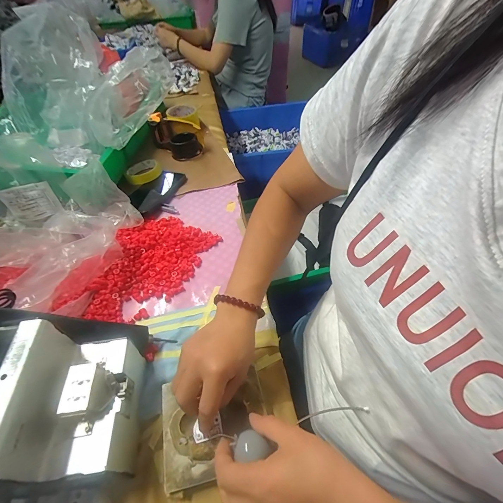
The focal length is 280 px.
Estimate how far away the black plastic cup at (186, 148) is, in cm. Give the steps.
Edge pixels: (169, 146), (202, 146)
True span: about 8.2 cm
Apparent span = 202 - 169 = 33 px
Distance from the camera = focal length * true span / apparent span = 280 * 8.2 / 33 = 69.6 cm
